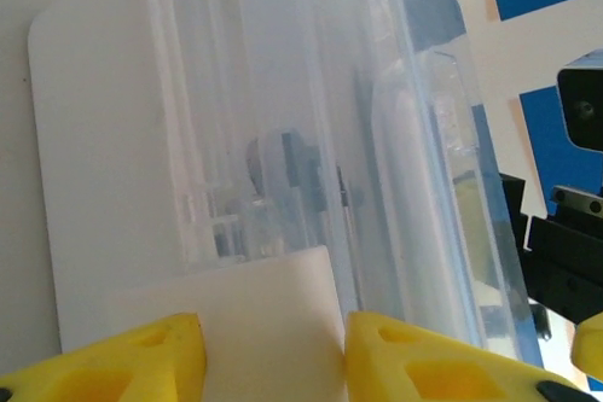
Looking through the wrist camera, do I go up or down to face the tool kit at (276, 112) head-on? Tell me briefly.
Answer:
Up in the wrist-cam view.
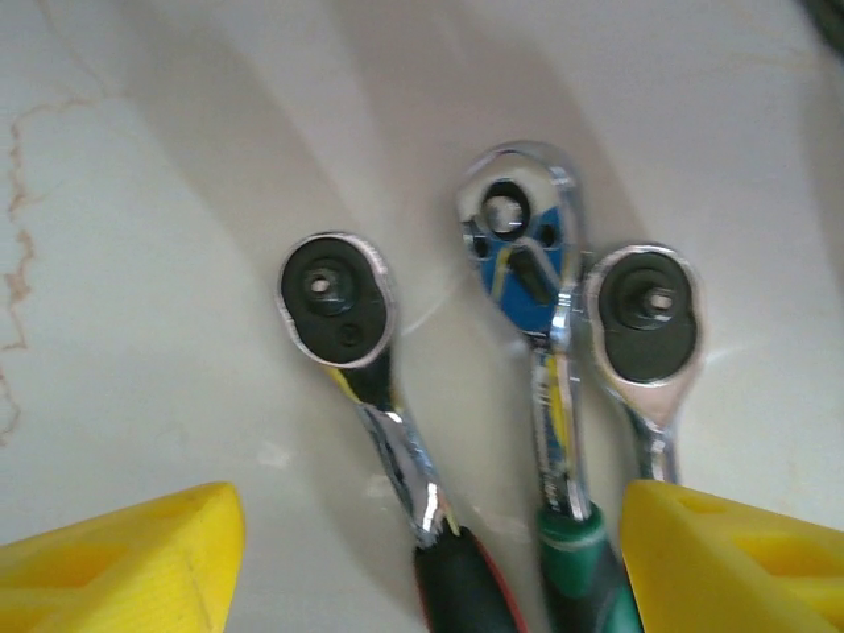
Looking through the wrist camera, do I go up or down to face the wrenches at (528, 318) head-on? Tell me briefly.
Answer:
Up in the wrist-cam view.
